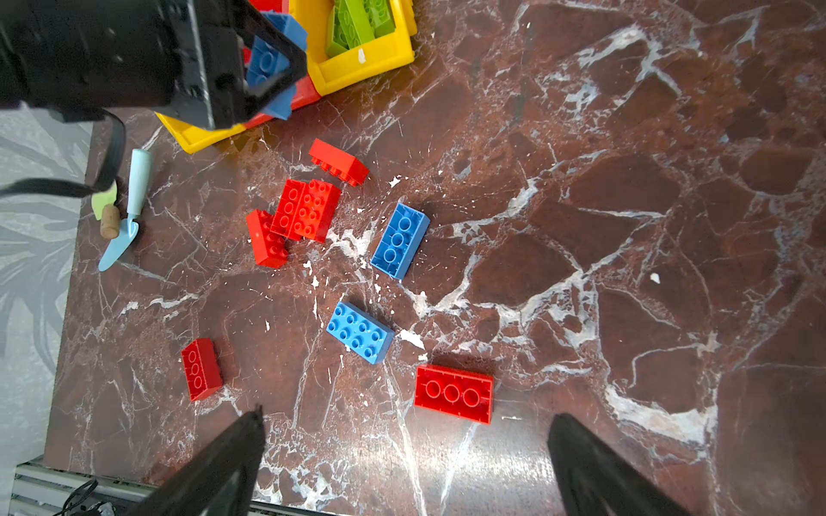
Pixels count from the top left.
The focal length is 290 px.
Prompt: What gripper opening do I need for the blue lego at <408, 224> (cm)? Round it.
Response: around 4 centimetres

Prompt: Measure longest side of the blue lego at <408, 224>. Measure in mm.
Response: around 66 millimetres

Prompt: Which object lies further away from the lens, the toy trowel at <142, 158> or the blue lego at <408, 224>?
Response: the toy trowel

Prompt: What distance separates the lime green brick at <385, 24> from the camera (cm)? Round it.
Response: around 34 centimetres

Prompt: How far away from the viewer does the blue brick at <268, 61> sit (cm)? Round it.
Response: around 22 centimetres

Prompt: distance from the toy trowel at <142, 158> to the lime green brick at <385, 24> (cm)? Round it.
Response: around 45 centimetres

